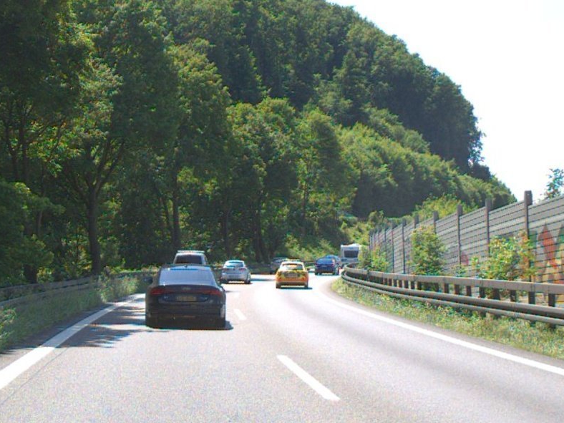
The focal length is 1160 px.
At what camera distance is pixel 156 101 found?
6115cm

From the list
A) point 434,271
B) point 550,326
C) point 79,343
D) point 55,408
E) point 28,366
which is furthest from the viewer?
point 434,271

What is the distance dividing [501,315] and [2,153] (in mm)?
31320

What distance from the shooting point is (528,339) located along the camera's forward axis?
22.9 m

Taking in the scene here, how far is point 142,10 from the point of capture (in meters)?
61.5

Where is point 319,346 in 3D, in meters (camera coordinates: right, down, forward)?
(0.68, 2.34, 21.09)

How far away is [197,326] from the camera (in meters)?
26.3

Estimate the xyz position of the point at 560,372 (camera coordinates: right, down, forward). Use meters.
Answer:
(3.98, 2.22, 17.04)

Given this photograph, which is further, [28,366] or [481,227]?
[481,227]

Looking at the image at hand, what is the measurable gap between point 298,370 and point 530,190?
16.3m

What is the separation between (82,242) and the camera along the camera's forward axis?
223 feet

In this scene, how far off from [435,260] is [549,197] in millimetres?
7863

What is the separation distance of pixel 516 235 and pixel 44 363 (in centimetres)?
1845

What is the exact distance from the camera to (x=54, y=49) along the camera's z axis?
4095cm

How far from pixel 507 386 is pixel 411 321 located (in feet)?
48.7

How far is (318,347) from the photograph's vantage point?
20.9 metres

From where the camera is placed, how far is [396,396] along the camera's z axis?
13.5 metres

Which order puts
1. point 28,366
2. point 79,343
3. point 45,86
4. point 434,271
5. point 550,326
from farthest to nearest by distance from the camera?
1. point 45,86
2. point 434,271
3. point 550,326
4. point 79,343
5. point 28,366

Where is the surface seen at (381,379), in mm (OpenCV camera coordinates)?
(1316, 2121, 15447)

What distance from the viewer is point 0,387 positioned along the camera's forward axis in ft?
43.8

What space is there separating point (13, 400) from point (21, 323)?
30.6 feet

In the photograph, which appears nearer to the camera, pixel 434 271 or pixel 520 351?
pixel 520 351

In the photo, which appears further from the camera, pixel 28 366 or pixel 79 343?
pixel 79 343
